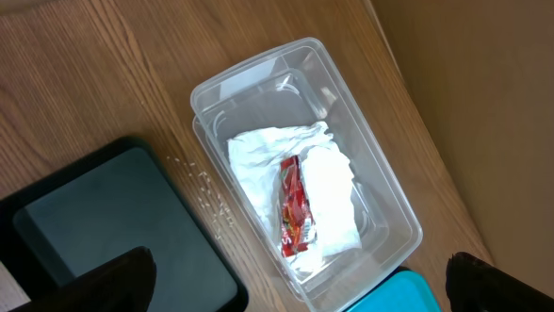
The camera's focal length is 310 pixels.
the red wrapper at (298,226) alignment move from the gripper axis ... 1 centimetre left and 19 centimetres down.
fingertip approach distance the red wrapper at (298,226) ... 26 centimetres.
